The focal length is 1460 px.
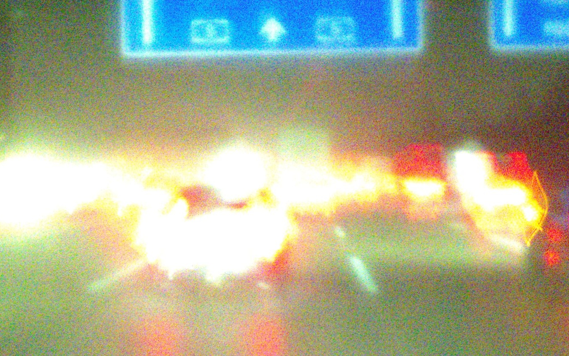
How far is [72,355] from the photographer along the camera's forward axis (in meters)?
12.5

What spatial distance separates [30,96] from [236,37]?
254 inches

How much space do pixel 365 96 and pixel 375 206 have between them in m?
3.28

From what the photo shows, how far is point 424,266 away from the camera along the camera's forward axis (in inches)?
1728

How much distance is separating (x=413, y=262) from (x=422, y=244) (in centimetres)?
62

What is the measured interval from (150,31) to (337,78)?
578 centimetres

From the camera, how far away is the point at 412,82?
4382cm

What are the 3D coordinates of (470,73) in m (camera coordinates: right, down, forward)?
(5.58, -3.14, 43.81)

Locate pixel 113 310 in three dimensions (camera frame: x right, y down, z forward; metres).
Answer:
(-1.90, 1.46, 16.23)

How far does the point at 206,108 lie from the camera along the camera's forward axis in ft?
145

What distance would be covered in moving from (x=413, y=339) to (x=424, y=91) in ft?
99.0

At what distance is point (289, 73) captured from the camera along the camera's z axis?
43833 mm

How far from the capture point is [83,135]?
43.9m

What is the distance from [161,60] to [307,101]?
4586 millimetres

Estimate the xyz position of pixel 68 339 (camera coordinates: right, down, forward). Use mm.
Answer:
(-1993, 1476, 13441)

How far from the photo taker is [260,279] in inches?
638

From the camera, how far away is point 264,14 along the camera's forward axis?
4379 cm

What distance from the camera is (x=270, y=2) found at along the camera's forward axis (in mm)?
43825
